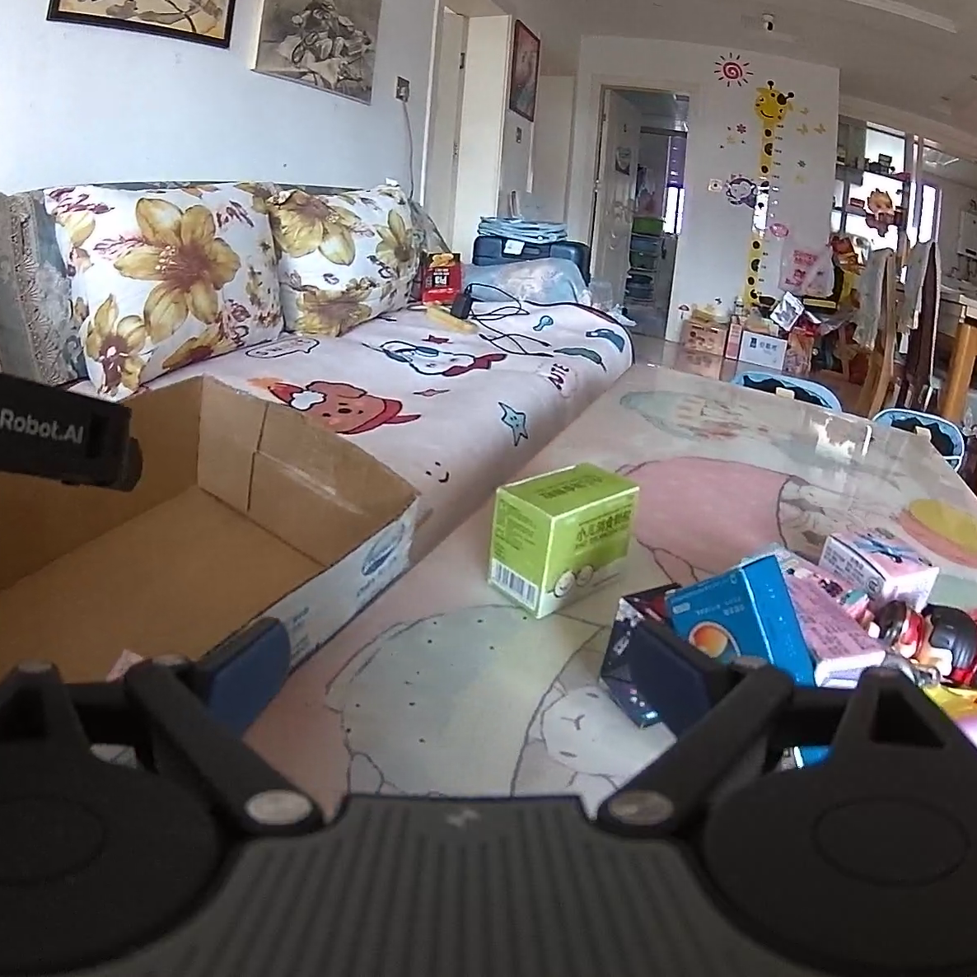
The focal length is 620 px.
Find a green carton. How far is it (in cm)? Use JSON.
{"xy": [561, 537], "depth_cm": 32.9}
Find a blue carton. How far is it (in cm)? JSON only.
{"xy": [738, 619], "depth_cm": 21.4}
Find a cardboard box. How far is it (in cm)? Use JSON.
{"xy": [318, 483], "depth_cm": 40.4}
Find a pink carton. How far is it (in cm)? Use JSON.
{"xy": [878, 566], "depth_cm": 32.9}
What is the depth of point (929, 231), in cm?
375.8
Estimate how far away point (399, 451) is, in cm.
76.8
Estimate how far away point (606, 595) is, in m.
0.37
